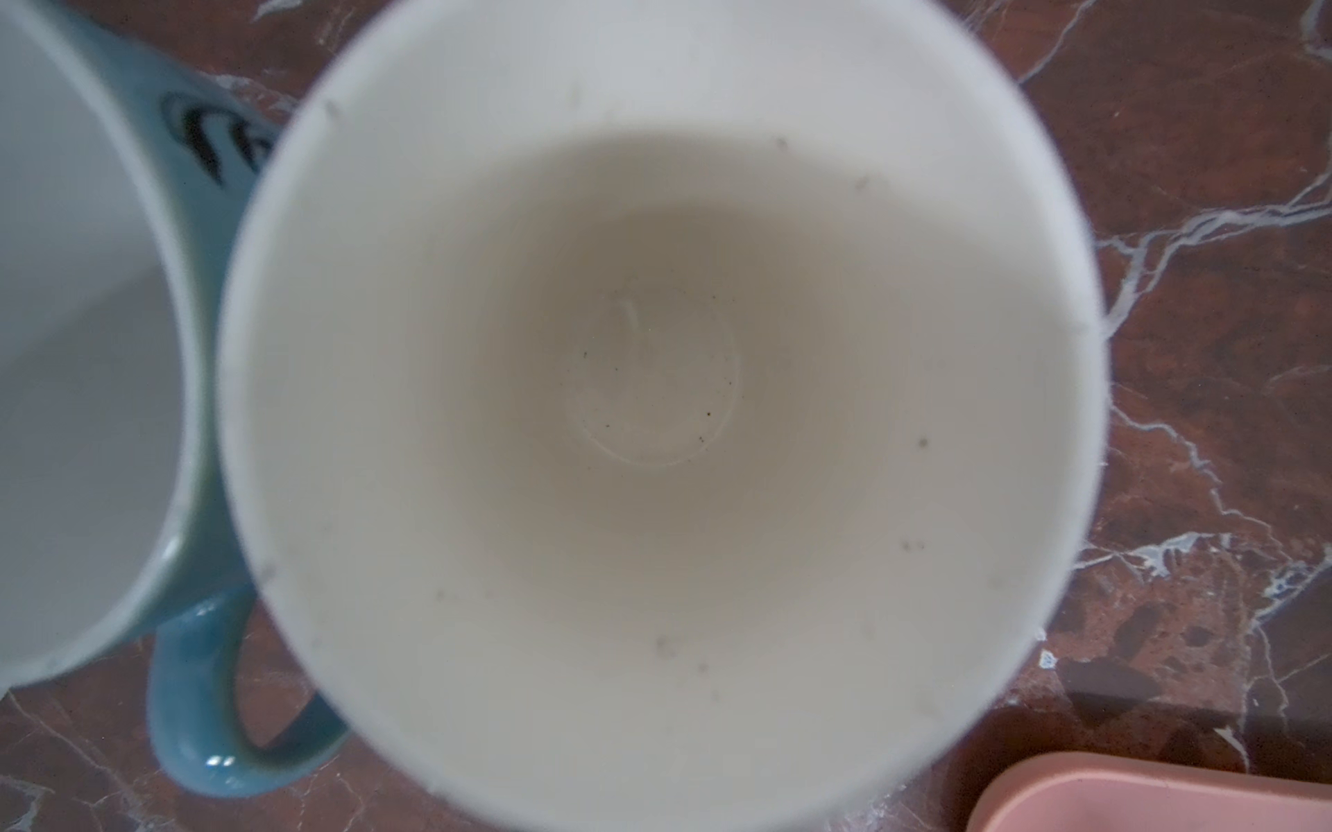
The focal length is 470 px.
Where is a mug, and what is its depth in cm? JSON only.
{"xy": [132, 151], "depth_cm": 4.7}
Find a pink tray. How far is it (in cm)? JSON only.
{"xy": [1061, 792], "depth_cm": 15.5}
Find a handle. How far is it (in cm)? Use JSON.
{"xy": [210, 758], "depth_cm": 7.8}
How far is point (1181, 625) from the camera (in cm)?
14.9
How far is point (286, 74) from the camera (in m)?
0.149
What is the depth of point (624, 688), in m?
0.064
